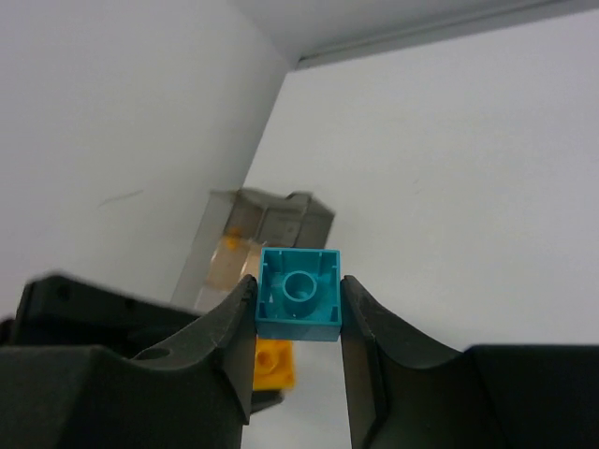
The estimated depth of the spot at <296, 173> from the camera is 61.4 cm.
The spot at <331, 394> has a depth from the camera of 43.8 cm.
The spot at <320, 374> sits 45.6 cm from the camera.
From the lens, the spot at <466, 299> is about 38.0 cm away.
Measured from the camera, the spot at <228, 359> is 8.2 cm away.
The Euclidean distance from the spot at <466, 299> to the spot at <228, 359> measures 35.5 cm.
